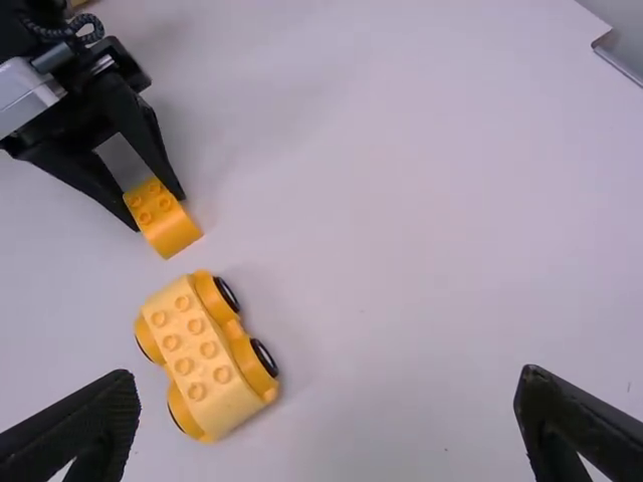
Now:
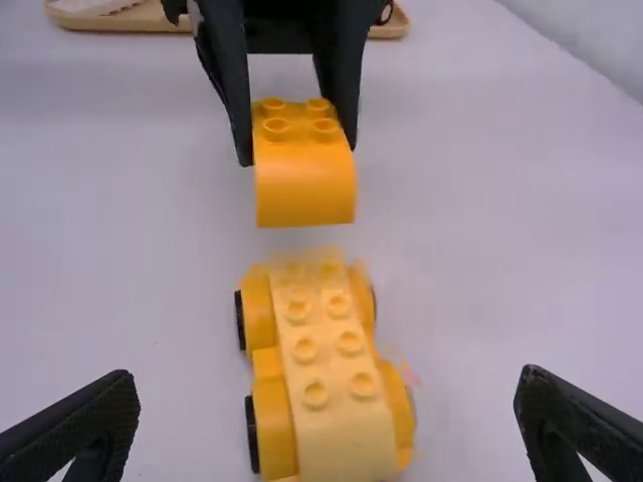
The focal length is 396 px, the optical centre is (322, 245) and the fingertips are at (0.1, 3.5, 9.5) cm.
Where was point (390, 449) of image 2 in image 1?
[250, 399]
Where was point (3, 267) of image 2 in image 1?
out of view
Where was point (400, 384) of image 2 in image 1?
[252, 352]
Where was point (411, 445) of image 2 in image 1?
[272, 386]
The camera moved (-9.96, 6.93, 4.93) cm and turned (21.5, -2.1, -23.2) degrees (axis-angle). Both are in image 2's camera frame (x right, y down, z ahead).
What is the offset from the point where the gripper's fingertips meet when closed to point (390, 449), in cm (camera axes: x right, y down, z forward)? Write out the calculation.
Same point in image 1: (250, 399)
Lens distortion: small
With the camera's turn undone = (250, 399) rotated by (-21.5, 2.1, 23.2) degrees = (148, 549)
Shift in x = 148 - 390 = -242 px
Pixels from centre = 148 - 322 = -174 px
Depth = (focal length × move right - pixels from centre × move ahead) / shift = (396 × (-9.96) - (-174) × 4.93) / (-242) = (-3944.16 - (-857.82)) / (-242) = -3086.34 / (-242) = 12.8 cm
Right of the camera = (x - centre x) × depth / focal length = (390 - 322) × 12.8 / 396 = 2.2 cm
Down from the camera = (y - centre y) × depth / focal length = (449 - 245) × 12.8 / 396 = 6.6 cm
Offset = (right, down, depth) - fingertips = (2.2, 6.6, 12.8) - (0.1, 3.5, 9.5) = (2.1, 3.1, 3.3) cm
Between the fingers? no
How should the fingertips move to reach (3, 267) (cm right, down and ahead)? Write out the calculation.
Same point in image 1: out of view, so can't triangulate
Estimated depth ≈ 19.3 cm
Right of the camera ≈ -15.8 cm
Down from the camera ≈ 1.1 cm
Offset = (right, down, depth) - fingertips = (-15.8, 1.1, 19.3) - (0.1, 3.5, 9.5) = (-15.9, -2.4, 9.8) cm
Between the fingers? no
